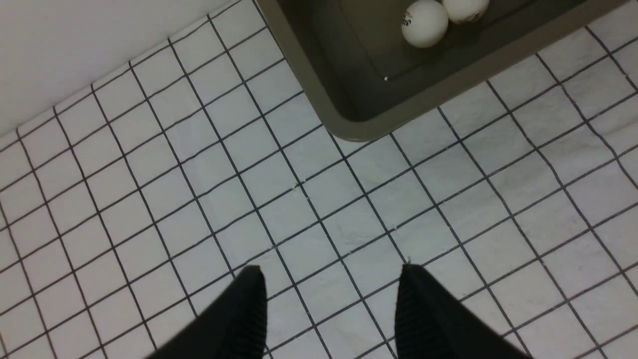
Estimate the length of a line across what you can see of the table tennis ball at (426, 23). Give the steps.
Physical size ≈ 3.8 cm
Endpoints: (402, 23), (447, 23)
Size in the image = 447 - 402 = 45 px
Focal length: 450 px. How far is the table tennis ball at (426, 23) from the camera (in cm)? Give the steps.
Distance = focal length * physical size / size in the image = 450 * 3.8 / 45 = 38.0 cm
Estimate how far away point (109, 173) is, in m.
0.455
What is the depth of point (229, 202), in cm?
42.7
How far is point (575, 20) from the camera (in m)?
0.309
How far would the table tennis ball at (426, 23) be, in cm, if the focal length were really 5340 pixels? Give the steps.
Distance = focal length * physical size / size in the image = 5340 * 3.8 / 45 = 450.9 cm
